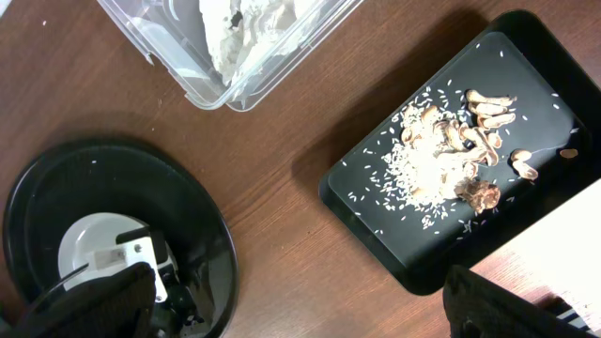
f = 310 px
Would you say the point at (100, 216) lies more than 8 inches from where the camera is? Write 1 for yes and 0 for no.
1

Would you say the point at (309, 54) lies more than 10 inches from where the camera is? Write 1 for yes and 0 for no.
1

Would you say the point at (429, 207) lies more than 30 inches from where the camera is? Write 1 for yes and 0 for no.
0

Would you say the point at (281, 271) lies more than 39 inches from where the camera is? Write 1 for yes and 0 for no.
0

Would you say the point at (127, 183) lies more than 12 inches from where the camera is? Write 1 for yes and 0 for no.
1

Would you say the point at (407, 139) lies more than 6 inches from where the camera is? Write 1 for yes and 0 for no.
1

